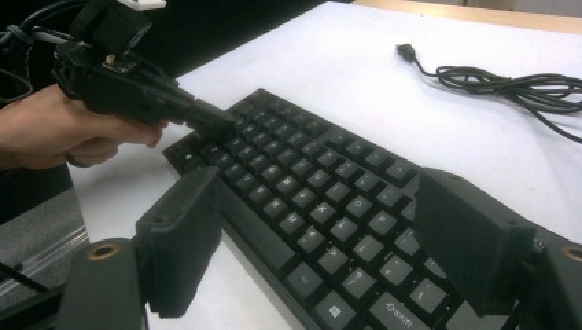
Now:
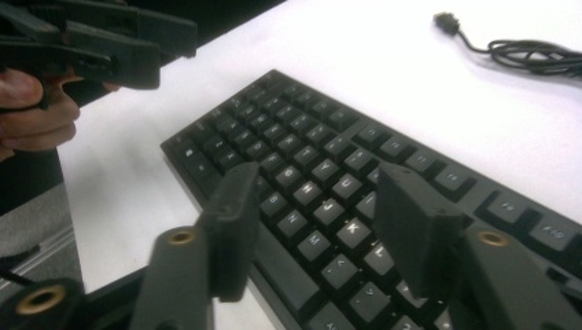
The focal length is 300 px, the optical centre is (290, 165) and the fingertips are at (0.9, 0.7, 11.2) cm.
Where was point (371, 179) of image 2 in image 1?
[338, 173]
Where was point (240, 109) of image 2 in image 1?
[232, 121]
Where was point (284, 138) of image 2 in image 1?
[269, 143]
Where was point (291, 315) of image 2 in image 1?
[273, 274]
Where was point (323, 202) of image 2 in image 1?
[299, 192]
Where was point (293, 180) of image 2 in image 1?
[275, 176]
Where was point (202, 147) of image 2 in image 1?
[199, 152]
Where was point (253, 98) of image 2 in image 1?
[243, 112]
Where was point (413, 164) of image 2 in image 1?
[371, 160]
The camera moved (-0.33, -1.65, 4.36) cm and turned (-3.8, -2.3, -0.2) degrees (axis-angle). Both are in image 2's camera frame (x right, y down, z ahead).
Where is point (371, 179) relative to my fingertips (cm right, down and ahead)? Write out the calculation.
In image 1: (338, 173)
Lens distortion: small
With the camera's turn undone = (338, 173) rotated by (3.8, 2.3, 0.2) degrees = (350, 153)
Disparity in y = 153 - 179 = -26 px
Pixels from centre = 153 - 165 = -12 px
Depth = (focal length * move down - pixels from centre * move ahead) / disparity = (300 * (-1.65) - (-12) * 4.36) / (-26) = (-495 - (-52.32)) / (-26) = -442.68 / (-26) = 17.0 cm
Right of the camera = (x - centre x) * depth / focal length = (371 - 290) * 17.0 / 300 = 4.6 cm
Down from the camera = (y - centre y) * depth / focal length = (179 - 165) * 17.0 / 300 = 0.8 cm
Offset = (right, down, depth) - fingertips = (4.6, 0.8, 17.0) - (0.9, 0.7, 11.2) = (3.7, 0.1, 5.8) cm
If I closed now, would that point be between the fingertips? no
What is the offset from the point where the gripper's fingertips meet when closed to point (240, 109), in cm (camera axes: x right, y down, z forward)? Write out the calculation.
In image 1: (232, 121)
Lens distortion: small
With the camera's turn undone = (232, 121) rotated by (3.8, 2.3, 0.2) degrees = (244, 101)
Disparity in y = 101 - 109 = -8 px, too small to triangulate
Estimated depth ≈ 25.1 cm
Right of the camera = (x - centre x) * depth / focal length = (240 - 290) * 25.1 / 300 = -4.2 cm
Down from the camera = (y - centre y) * depth / focal length = (109 - 165) * 25.1 / 300 = -4.7 cm
Offset = (right, down, depth) - fingertips = (-4.2, -4.7, 25.1) - (0.9, 0.7, 11.2) = (-5.1, -5.4, 13.9) cm
If I closed now, would that point be between the fingertips? no
